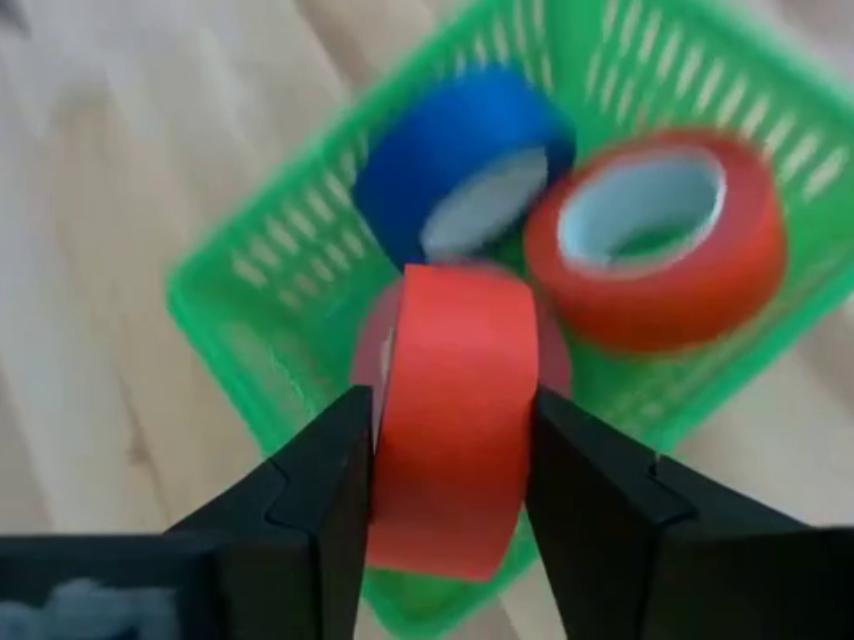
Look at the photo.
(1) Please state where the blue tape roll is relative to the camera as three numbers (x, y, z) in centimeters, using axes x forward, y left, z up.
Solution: (14.7, -1.8, 4.2)
